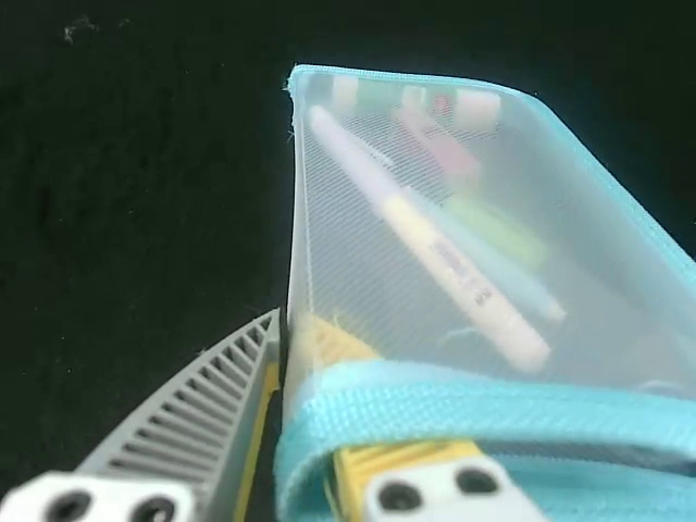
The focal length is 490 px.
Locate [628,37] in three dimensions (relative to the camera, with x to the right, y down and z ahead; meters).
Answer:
(0.169, -0.126, 0.287)

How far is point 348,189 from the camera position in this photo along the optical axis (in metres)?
0.223

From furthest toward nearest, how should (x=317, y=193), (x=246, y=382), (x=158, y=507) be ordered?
(x=317, y=193) → (x=246, y=382) → (x=158, y=507)

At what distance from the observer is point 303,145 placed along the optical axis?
238 millimetres

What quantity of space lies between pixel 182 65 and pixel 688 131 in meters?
0.282

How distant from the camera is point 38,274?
240 millimetres

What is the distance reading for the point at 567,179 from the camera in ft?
0.782

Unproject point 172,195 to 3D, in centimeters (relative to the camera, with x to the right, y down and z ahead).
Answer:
(-8.3, -3.0, 25.2)

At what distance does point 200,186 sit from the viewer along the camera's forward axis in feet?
0.833

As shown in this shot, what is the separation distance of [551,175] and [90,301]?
230mm

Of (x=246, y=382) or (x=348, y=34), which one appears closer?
(x=246, y=382)

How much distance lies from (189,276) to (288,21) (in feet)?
0.505

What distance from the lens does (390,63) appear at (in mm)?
276

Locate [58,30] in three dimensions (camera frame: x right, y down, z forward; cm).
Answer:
(-15.2, -12.2, 27.1)

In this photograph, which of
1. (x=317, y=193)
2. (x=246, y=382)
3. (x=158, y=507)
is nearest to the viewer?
(x=158, y=507)

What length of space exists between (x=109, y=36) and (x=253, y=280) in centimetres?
15.9

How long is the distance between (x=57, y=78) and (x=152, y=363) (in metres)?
0.161

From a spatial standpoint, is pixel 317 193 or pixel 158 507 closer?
pixel 158 507

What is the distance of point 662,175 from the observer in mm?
268

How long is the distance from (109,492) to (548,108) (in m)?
0.278

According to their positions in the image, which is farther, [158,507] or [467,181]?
[467,181]

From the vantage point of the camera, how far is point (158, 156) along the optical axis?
257 mm

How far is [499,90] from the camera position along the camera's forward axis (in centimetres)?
26.2
